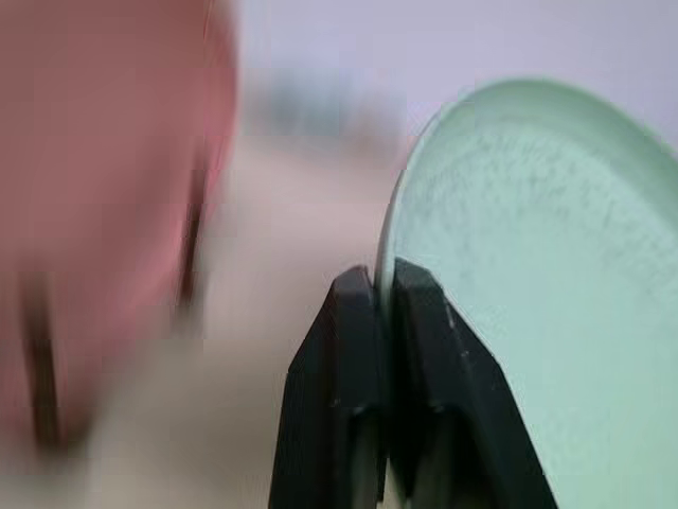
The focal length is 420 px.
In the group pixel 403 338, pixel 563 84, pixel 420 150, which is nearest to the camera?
pixel 403 338

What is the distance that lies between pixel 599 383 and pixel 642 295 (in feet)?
0.170

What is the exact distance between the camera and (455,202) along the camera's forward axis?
0.438 feet

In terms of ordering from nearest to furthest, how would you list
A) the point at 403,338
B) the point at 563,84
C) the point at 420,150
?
1. the point at 403,338
2. the point at 420,150
3. the point at 563,84

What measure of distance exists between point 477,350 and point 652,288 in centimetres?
15.2

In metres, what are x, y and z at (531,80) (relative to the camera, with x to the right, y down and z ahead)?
(0.071, -0.062, 0.148)

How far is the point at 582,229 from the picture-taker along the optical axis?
165 millimetres

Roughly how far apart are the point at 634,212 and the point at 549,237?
5.9cm

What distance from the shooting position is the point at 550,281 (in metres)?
0.149

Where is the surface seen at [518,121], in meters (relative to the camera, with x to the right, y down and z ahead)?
(0.068, -0.049, 0.153)

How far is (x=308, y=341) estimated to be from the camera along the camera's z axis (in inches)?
2.79

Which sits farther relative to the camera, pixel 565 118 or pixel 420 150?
pixel 565 118

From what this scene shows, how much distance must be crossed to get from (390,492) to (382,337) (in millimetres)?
26

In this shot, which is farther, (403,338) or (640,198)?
(640,198)

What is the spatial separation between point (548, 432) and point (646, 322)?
0.250 feet

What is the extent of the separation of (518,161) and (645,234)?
7.9cm

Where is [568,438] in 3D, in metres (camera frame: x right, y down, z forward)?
(0.073, 0.057, 0.128)

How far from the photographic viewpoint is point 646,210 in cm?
18.4

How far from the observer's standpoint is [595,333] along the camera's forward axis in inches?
5.96

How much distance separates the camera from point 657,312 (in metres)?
0.169

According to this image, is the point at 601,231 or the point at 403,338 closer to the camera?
the point at 403,338

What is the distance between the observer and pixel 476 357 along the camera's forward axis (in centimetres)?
6.7

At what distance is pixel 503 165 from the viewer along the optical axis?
14.8 centimetres
